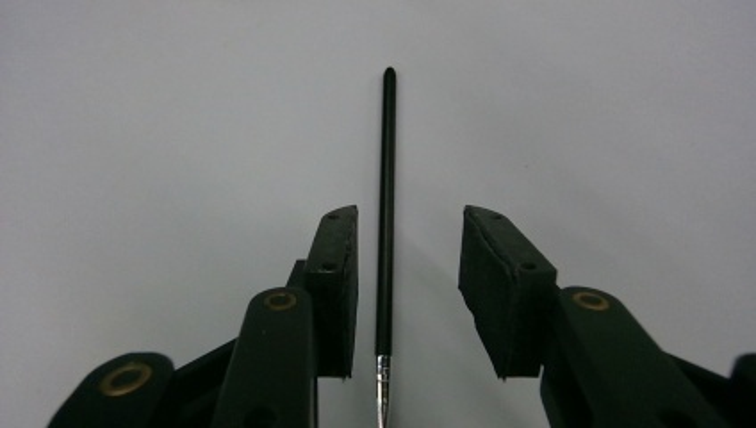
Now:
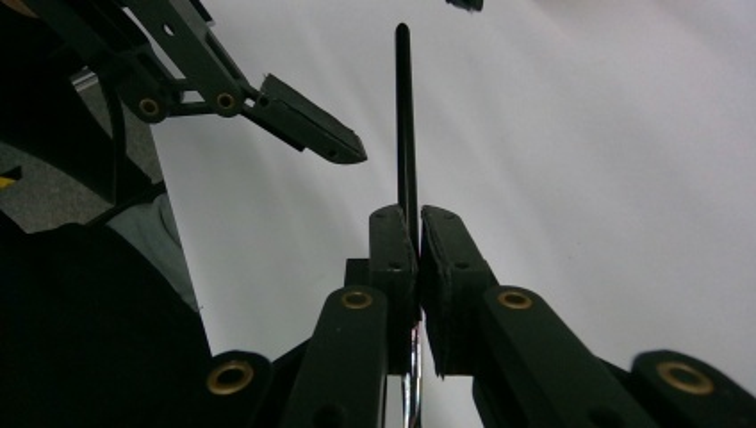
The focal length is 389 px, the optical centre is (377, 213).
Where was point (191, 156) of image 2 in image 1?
out of view
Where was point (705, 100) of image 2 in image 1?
[390, 51]
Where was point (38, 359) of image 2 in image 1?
out of view
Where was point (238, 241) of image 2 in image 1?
out of view
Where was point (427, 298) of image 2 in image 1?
on the gripper
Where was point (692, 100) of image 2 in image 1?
[376, 54]
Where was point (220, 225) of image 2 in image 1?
out of view
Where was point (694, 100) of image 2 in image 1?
[378, 53]
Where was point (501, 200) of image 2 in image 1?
[143, 261]
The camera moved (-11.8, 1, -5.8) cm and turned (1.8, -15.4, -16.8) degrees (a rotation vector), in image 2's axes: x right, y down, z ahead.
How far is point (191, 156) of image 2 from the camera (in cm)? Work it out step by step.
Match in image 1: out of view, so can't triangulate
Depth ≈ 25.8 cm
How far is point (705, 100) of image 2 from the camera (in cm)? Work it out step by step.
Match in image 1: (390, 51)
Lens distortion: small
Corrected for the turn = (390, 51) rotated by (-1.8, 15.4, 16.8) degrees = (544, 82)
Shift in x = 544 - 705 = -161 px
Pixels from centre = 544 - 377 = 167 px
Depth = (focal length · move right - pixels from centre · move ahead) / shift = (389 · (-11.8) - 167 · (-5.8)) / (-161) = (-4590.2 - (-968.6)) / (-161) = -3621.6 / (-161) = 22.5 cm
